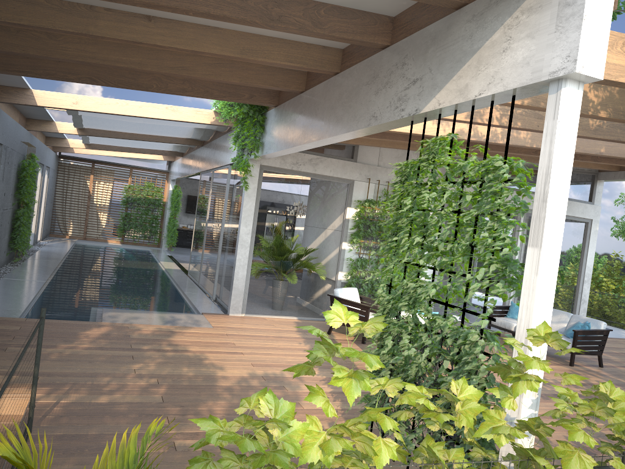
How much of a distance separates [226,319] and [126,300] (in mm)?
2262

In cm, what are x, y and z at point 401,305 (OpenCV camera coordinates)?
(66, 52, 402)

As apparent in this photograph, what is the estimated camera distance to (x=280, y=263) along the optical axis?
31.7 ft

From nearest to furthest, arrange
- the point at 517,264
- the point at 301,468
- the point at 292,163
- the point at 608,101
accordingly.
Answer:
the point at 517,264 → the point at 301,468 → the point at 608,101 → the point at 292,163

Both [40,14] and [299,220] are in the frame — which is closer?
[40,14]

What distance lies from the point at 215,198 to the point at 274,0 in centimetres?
775

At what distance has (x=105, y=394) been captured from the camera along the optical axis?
4867 millimetres

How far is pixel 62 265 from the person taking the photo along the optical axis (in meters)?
13.4

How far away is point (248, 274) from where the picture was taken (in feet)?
30.9

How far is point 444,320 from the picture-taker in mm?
3742

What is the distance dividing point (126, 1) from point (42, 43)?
2329 millimetres

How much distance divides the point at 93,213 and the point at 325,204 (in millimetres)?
14190

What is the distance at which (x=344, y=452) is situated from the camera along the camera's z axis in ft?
7.38

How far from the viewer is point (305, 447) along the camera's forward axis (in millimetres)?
1802

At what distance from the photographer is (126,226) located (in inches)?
835

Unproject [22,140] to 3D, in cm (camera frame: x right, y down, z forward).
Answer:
(-649, -210, 1213)

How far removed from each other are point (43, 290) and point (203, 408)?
253 inches

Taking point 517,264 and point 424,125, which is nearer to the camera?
point 517,264

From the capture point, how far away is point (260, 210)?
947cm

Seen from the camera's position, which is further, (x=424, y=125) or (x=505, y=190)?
(x=424, y=125)

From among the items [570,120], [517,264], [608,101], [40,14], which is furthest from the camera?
[608,101]

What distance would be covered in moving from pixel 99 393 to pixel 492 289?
3.57 metres

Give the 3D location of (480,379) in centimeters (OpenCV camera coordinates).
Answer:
(103, 89, 331)
